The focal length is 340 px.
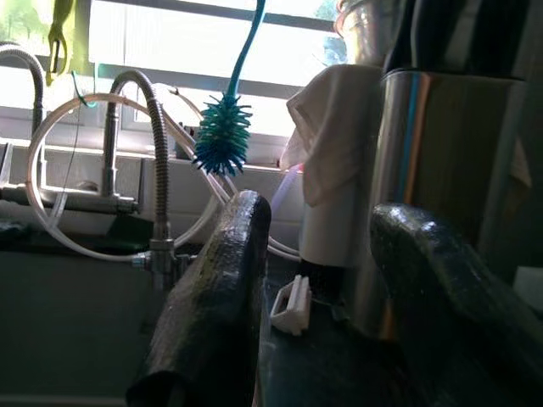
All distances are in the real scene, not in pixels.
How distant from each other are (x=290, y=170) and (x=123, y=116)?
0.260 meters

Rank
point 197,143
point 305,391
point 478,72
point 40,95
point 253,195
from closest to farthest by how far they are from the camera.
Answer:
point 253,195
point 305,391
point 478,72
point 197,143
point 40,95

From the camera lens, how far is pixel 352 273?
350 millimetres

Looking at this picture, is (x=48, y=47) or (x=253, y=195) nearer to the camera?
(x=253, y=195)

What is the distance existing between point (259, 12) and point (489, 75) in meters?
0.238

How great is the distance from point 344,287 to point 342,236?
62 mm

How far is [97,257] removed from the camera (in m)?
0.444

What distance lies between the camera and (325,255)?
16.18 inches

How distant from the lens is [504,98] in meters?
0.278

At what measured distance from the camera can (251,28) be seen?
0.379 metres

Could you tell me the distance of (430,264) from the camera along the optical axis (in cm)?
6.7

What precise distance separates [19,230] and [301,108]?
42.6 centimetres

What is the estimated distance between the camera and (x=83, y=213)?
1.606ft

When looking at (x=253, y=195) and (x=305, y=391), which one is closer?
(x=253, y=195)

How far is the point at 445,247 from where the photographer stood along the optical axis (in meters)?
0.068

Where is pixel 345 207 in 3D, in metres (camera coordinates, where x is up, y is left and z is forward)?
(-0.008, -0.082, 0.391)

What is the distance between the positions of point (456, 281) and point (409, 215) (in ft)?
0.083

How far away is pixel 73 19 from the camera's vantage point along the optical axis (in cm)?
50.2

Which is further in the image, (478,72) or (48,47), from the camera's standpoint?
(48,47)

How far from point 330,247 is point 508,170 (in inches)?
7.63

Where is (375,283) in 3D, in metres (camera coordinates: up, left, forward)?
(-0.076, -0.092, 0.311)

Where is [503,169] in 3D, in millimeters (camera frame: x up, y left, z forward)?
(26, -191, 285)

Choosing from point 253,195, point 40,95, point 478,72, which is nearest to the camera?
point 253,195
